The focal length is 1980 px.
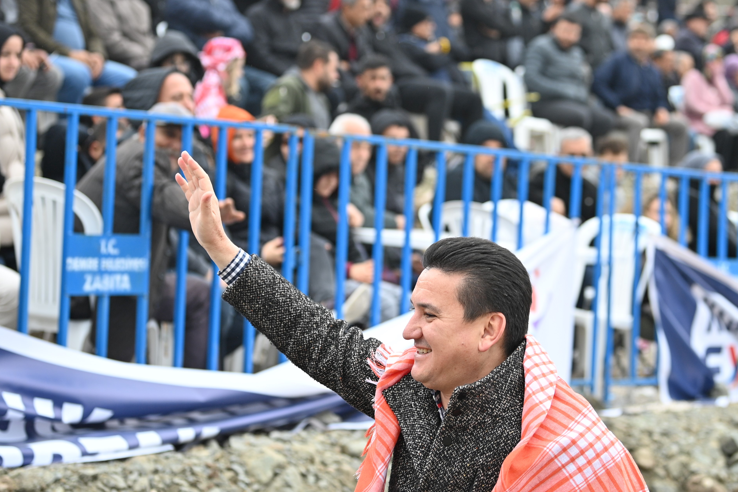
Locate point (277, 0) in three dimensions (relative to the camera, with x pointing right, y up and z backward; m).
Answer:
(-0.86, 2.31, -18.57)

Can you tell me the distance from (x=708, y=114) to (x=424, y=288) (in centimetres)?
2193

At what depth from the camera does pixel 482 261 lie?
16.0ft

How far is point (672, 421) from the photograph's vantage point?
39.6ft

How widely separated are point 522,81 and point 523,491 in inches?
763

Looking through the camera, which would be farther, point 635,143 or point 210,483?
point 635,143

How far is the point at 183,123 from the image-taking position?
9.29 m

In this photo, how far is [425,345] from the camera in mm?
4942

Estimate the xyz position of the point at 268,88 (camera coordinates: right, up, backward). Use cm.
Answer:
(-87, 137, -1718)

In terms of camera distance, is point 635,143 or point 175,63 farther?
point 635,143

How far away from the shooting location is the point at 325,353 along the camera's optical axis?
5313 millimetres

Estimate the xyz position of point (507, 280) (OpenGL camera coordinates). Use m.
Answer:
(0.34, -0.08, -4.86)

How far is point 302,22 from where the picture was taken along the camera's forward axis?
742 inches

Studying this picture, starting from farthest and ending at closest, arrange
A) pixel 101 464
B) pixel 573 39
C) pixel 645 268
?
pixel 573 39
pixel 645 268
pixel 101 464

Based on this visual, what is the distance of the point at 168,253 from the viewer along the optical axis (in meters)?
9.57

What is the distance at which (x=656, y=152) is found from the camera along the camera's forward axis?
24706 mm

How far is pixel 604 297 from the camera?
12.7 metres

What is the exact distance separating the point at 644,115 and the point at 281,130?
14791mm

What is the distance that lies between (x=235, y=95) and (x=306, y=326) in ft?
34.3

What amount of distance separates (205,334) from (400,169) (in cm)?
386

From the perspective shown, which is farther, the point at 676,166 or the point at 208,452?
the point at 676,166

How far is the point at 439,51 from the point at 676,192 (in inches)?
116

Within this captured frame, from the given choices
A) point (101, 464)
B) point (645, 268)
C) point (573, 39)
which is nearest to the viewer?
point (101, 464)
